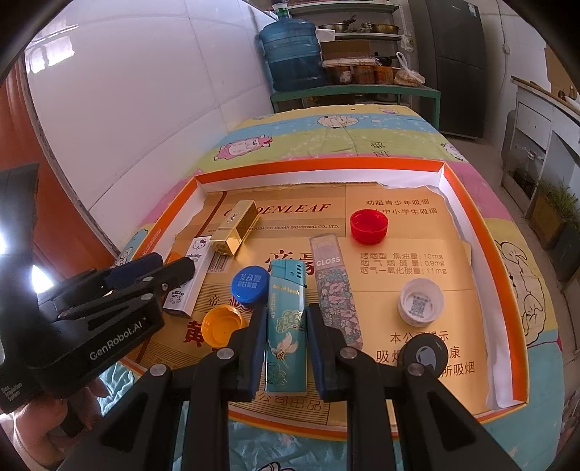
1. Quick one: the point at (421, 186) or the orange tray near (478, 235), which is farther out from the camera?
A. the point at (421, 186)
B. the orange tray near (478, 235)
A.
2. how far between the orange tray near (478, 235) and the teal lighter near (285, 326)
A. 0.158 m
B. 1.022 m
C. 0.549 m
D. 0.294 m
A.
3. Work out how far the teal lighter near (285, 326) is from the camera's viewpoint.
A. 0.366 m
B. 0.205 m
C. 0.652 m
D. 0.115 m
D.
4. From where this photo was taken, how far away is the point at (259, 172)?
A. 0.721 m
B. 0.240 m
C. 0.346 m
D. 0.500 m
B.
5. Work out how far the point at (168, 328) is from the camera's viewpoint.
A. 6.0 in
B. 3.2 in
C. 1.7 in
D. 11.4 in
A.
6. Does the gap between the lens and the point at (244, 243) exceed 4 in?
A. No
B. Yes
B.
